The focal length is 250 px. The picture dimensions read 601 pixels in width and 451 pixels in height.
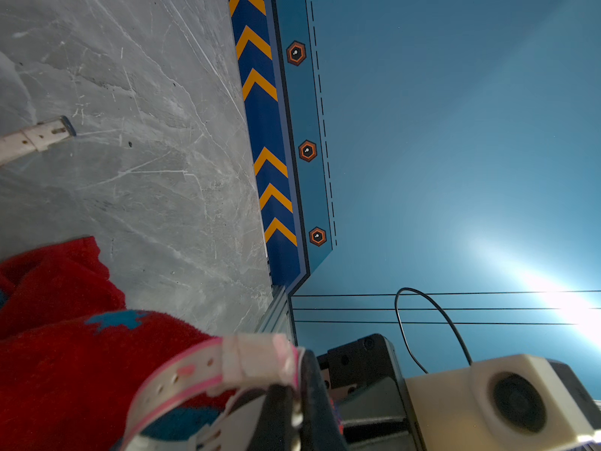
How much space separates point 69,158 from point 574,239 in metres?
0.80

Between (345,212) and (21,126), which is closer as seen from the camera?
(21,126)

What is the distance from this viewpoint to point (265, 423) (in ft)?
0.21

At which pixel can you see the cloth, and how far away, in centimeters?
(43, 351), 10.3 centimeters

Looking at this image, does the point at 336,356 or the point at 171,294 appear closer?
the point at 336,356

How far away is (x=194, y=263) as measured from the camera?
333 millimetres

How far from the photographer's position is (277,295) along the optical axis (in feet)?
2.10

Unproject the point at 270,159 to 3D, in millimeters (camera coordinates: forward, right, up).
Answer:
(621, -76, 153)

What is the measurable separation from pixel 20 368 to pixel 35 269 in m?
0.09

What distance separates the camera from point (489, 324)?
59.2cm

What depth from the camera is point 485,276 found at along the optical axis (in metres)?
0.57

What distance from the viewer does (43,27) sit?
183 mm

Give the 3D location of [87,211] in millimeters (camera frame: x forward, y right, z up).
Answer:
(207, -176, 11)

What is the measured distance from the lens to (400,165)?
0.56 metres

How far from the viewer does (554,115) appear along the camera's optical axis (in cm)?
47.5

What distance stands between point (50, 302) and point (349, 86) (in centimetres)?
57.1

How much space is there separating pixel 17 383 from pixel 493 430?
0.20m

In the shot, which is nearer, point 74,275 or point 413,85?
point 74,275
